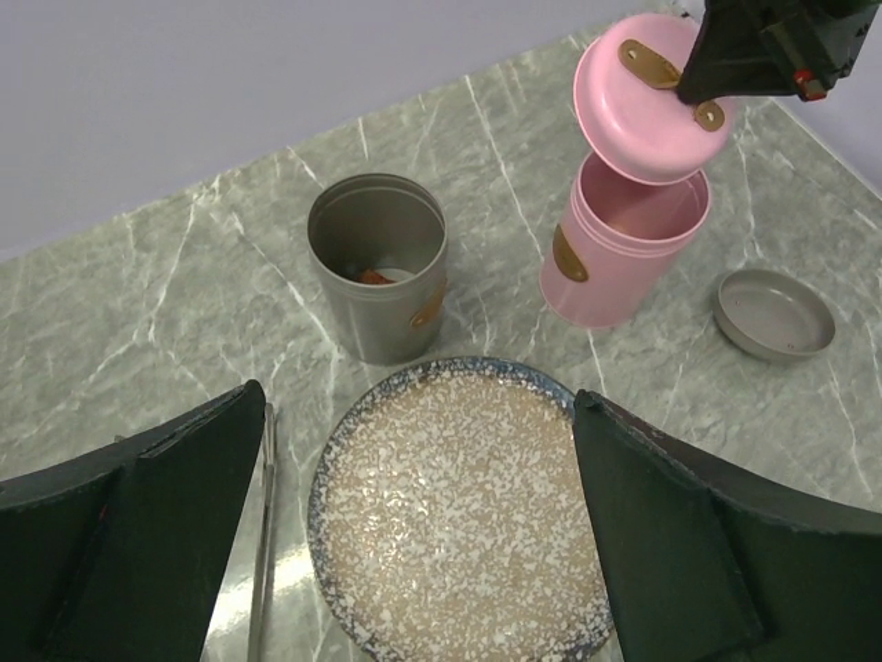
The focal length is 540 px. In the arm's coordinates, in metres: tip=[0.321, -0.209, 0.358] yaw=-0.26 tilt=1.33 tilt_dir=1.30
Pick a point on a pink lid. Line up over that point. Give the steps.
Pink lid: at (638, 127)
Going straight down, the gripper lands at: (414, 530)
Offset right in the picture: about 0.129 m
Offset up in the picture: about 0.208 m
Picture right, in the arm's axes = (cos(yaw), sin(yaw)) = (cos(-0.26), sin(-0.26)) = (0.966, -0.257)
Picture up, in the arm's axes = (-sin(yaw), cos(yaw)) = (0.257, 0.966)
Move = offset right * picture right + offset up * picture up = 0.129 * (0.966, -0.257) + 0.208 * (0.257, 0.966) = (0.178, 0.168) m
Goal = tip + move = (0.321, -0.209) + (0.178, 0.168) = (0.499, -0.041) m
Length of the move = sqrt(0.178^2 + 0.168^2) = 0.245 m
Lined up already (within 0.02 m)? 0.245 >= 0.02, so no
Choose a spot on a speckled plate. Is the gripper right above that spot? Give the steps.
Speckled plate: at (451, 541)
Going straight down, the gripper lands at: (414, 530)
Offset right in the picture: about 0.031 m
Offset up in the picture: about -0.008 m
Picture right, in the arm's axes = (cos(yaw), sin(yaw)) = (cos(-0.26), sin(-0.26)) = (0.966, -0.257)
Picture up, in the arm's axes = (-sin(yaw), cos(yaw)) = (0.257, 0.966)
Move = offset right * picture right + offset up * picture up = 0.031 * (0.966, -0.257) + (-0.008) * (0.257, 0.966) = (0.028, -0.016) m
Goal = tip + move = (0.321, -0.209) + (0.028, -0.016) = (0.349, -0.225) m
Length of the move = sqrt(0.028^2 + (-0.016)^2) = 0.032 m
Lined up (within 0.02 m)? 0.032 >= 0.02, so no
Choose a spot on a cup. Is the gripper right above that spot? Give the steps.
Cup: at (375, 224)
Going straight down, the gripper lands at: (414, 530)
Offset right in the picture: about -0.042 m
Offset up in the picture: about 0.243 m
Picture right, in the arm's axes = (cos(yaw), sin(yaw)) = (cos(-0.26), sin(-0.26)) = (0.966, -0.257)
Picture up, in the arm's axes = (-sin(yaw), cos(yaw)) = (0.257, 0.966)
Move = offset right * picture right + offset up * picture up = -0.042 * (0.966, -0.257) + 0.243 * (0.257, 0.966) = (0.022, 0.246) m
Goal = tip + move = (0.321, -0.209) + (0.022, 0.246) = (0.343, 0.037) m
Length of the move = sqrt(0.022^2 + 0.246^2) = 0.247 m
Lined up (within 0.02 m)? 0.247 >= 0.02, so no
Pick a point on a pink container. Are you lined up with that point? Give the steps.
Pink container: at (586, 290)
Going straight down, the gripper lands at: (414, 530)
Offset right in the picture: about 0.146 m
Offset up in the picture: about 0.197 m
Picture right, in the arm's axes = (cos(yaw), sin(yaw)) = (cos(-0.26), sin(-0.26)) = (0.966, -0.257)
Picture up, in the arm's axes = (-sin(yaw), cos(yaw)) = (0.257, 0.966)
Move = offset right * picture right + offset up * picture up = 0.146 * (0.966, -0.257) + 0.197 * (0.257, 0.966) = (0.192, 0.153) m
Goal = tip + move = (0.321, -0.209) + (0.192, 0.153) = (0.513, -0.056) m
Length of the move = sqrt(0.192^2 + 0.153^2) = 0.246 m
Lined up (within 0.02 m)? 0.246 >= 0.02, so no
